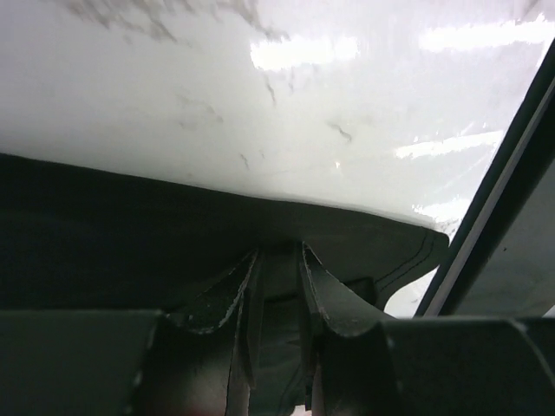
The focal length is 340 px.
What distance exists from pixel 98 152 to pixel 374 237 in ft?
0.405

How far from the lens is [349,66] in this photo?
0.105 m

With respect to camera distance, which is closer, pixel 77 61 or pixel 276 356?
pixel 77 61

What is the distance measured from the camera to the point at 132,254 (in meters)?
0.135

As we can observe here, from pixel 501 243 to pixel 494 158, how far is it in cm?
6.9

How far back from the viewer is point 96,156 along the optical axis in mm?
102

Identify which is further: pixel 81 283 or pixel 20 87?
pixel 81 283

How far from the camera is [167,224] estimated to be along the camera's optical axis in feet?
0.424

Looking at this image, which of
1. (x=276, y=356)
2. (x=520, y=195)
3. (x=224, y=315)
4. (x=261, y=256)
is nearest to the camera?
(x=224, y=315)

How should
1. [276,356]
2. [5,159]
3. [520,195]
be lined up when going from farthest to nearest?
[276,356] > [520,195] > [5,159]

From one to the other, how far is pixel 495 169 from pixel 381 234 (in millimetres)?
67

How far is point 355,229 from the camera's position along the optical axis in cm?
15.9

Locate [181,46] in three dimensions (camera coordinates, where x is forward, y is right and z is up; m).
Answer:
(0.088, -0.026, 0.043)

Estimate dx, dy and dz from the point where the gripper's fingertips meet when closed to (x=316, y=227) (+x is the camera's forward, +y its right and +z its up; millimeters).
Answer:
(2, 17, 11)

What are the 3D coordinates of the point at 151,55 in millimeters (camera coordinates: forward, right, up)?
(88, -34, 40)

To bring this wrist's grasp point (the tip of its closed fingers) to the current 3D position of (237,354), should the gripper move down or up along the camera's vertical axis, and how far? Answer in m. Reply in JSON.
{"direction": "down", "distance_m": 0.018}

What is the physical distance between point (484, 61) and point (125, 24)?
115 millimetres

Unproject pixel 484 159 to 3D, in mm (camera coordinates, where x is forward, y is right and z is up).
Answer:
(151, 91, 23)

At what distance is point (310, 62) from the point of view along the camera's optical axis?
101mm

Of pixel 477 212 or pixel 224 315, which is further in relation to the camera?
pixel 477 212

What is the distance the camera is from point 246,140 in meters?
0.112

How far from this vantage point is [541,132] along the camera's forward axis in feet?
0.509

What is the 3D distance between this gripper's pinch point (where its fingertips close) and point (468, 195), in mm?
98

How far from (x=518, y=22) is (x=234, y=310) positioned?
127 mm

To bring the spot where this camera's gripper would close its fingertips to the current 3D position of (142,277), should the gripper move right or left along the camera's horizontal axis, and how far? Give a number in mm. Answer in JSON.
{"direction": "left", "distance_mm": 58}

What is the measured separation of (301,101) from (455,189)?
0.095 metres

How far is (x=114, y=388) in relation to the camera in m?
0.031
